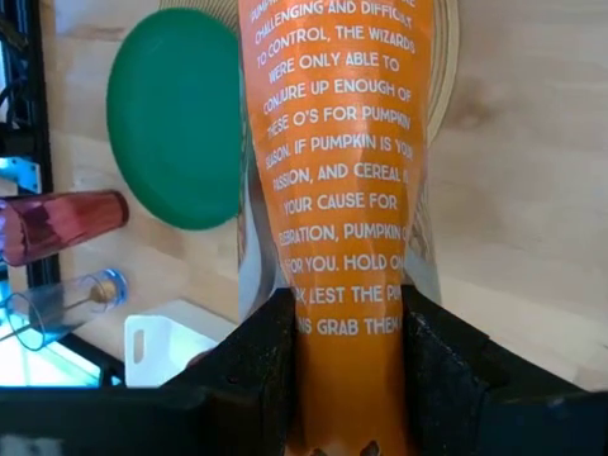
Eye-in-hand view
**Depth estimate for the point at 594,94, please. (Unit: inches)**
12.8 inches

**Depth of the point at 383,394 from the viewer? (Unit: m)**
0.087 metres

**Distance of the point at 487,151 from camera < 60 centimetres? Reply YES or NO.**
YES

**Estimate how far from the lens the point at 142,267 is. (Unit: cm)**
63.8 centimetres

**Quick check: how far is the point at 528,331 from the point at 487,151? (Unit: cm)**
17.5 centimetres

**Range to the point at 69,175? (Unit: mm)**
670 millimetres

